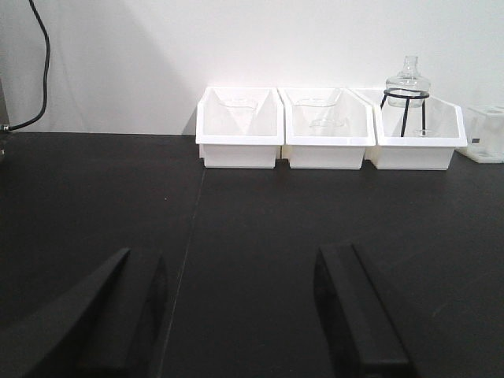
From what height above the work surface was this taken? roughly 26.3 cm
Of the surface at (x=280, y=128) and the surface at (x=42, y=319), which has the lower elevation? the surface at (x=280, y=128)
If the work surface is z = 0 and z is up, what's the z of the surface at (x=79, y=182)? roughly 0.0 cm
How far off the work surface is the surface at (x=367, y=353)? roughly 20.4 cm
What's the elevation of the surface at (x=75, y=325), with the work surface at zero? roughly 20.6 cm
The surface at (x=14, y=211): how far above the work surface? roughly 0.0 cm
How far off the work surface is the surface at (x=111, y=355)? roughly 20.2 cm
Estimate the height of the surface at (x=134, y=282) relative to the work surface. roughly 20.0 cm
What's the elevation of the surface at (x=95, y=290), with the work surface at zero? roughly 20.3 cm
